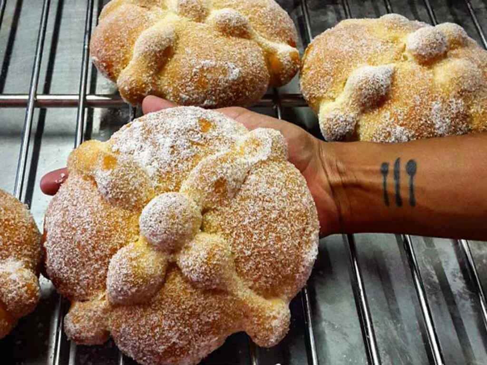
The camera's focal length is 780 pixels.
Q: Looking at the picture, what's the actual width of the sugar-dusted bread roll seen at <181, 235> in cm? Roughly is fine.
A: 17 cm
